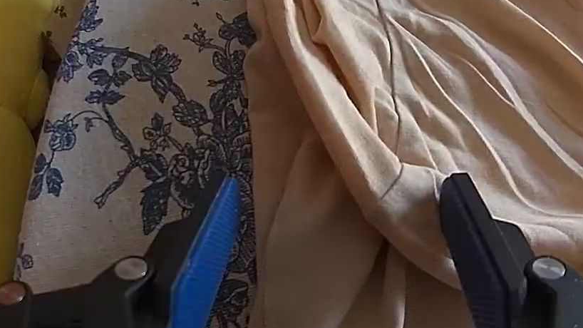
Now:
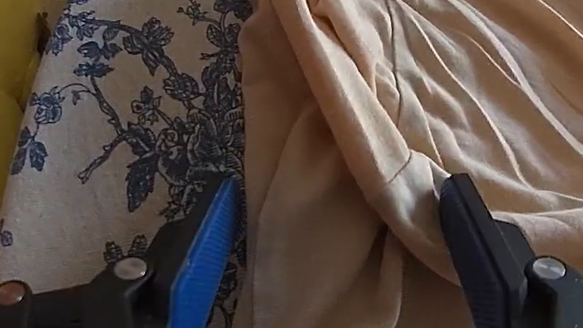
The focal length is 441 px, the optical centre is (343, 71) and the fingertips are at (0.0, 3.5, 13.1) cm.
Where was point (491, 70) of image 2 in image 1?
[486, 91]
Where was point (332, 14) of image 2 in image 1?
[330, 42]
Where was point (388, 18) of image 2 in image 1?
[387, 42]
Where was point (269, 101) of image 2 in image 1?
[275, 128]
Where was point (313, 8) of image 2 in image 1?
[312, 37]
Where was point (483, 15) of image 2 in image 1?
[479, 37]
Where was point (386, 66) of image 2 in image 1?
[385, 90]
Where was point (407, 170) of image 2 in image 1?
[399, 182]
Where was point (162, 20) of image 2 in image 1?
[169, 47]
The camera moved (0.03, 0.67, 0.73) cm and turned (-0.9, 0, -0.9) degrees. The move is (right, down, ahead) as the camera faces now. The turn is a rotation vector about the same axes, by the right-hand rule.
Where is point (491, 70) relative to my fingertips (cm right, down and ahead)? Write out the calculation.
Same point in image 1: (486, 91)
Lens distortion: too large to triangulate
Depth ≈ 15.7 cm
Right of the camera ≈ 5.5 cm
Down from the camera ≈ 0.0 cm
Offset = (right, down, depth) − fingertips = (5.5, 0.0, 15.7) − (0.0, 3.5, 13.1) = (5.5, -3.5, 2.6) cm
If I closed now, would that point be between the fingertips? no
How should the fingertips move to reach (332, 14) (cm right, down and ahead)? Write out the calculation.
Same point in image 1: (330, 42)
Lens distortion: small
With the camera's turn undone = (330, 42) rotated by (0.9, 0, 0.9) degrees = (330, 35)
Shift in y = 35 − 14 = 21 px
Pixels from centre = 35 − 71 = -36 px
Depth = (focal length × move down − pixels from centre × move ahead) ÷ shift = (441 × 0.67 − (-36) × 0.73) ÷ 21 = (295.47 − (-26.28)) ÷ 21 = 321.75 ÷ 21 = 15.3 cm
Right of the camera = (x − centre x) × depth ÷ focal length = (332 − 343) × 15.3 ÷ 441 = -0.4 cm
Down from the camera = (y − centre y) × depth ÷ focal length = (14 − 71) × 15.3 ÷ 441 = -2.0 cm
Offset = (right, down, depth) − fingertips = (-0.4, -2.0, 15.3) − (0.0, 3.5, 13.1) = (-0.4, -5.5, 2.2) cm
If I closed now, would that point be between the fingertips? no
